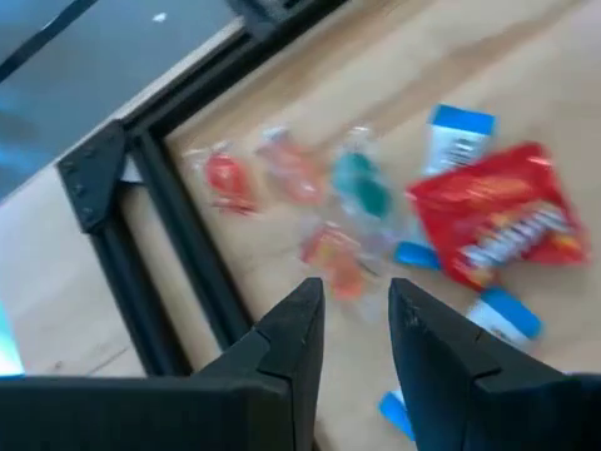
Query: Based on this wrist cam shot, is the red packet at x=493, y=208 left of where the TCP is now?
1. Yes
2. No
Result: 2.
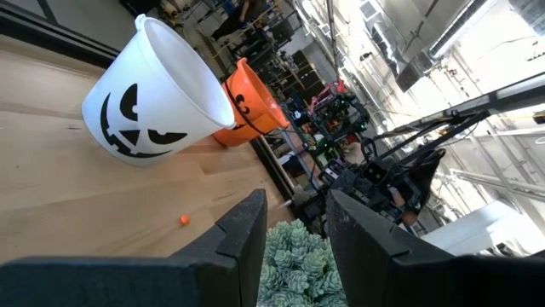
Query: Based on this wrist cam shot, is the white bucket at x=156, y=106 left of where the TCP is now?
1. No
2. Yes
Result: 2.
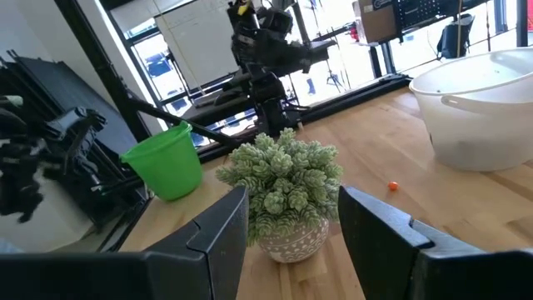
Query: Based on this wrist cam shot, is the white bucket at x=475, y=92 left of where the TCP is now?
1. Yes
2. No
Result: 2.
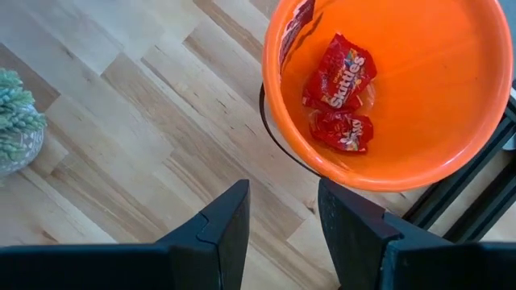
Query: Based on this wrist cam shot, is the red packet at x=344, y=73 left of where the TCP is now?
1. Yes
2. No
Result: 2.
